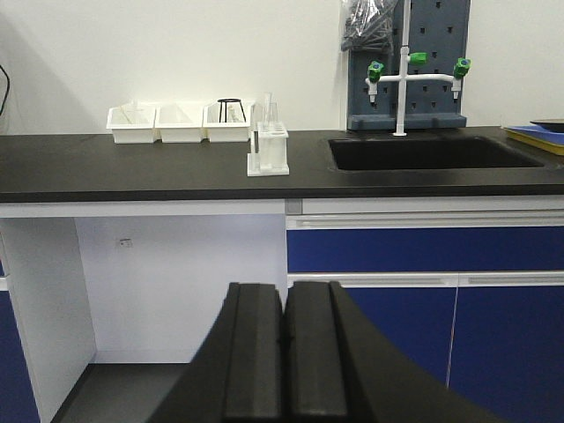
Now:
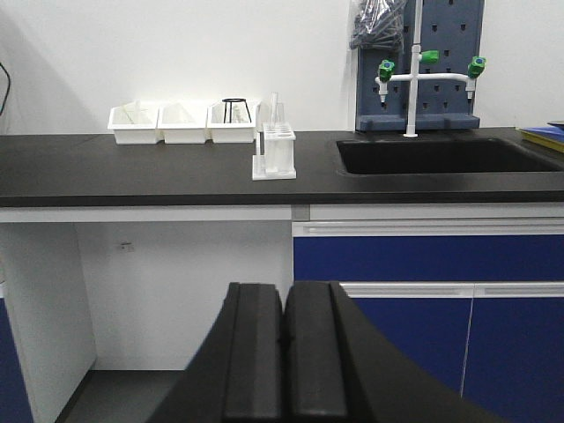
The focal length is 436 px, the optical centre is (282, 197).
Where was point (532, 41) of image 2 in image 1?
[516, 43]
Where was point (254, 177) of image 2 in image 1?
[249, 173]
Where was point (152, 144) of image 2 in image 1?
[149, 143]
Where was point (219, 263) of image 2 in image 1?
[216, 257]
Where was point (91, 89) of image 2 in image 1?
[89, 90]
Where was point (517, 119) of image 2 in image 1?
[503, 118]
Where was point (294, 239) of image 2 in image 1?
[288, 232]
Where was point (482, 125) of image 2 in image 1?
[469, 124]
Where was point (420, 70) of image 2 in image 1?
[409, 72]
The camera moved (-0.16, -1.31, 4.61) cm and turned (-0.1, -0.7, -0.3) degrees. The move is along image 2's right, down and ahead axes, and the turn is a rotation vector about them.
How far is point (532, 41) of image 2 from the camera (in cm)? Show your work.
Match in image 1: (516, 43)
Lens distortion: small
With the camera's turn undone = (516, 43) rotated by (0.1, 0.7, 0.3) degrees = (524, 42)
Parallax in x = 524 - 532 = -8 px, too small to triangulate
Depth by eye ~ 147.7 cm
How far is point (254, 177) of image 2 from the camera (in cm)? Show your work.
Match in image 1: (249, 173)
Lens distortion: small
With the camera's turn undone = (249, 173) rotated by (0.1, 0.7, 0.3) degrees = (254, 172)
Parallax in y = 172 - 177 = -5 px, too small to triangulate
Depth by eye ~ 99.4 cm
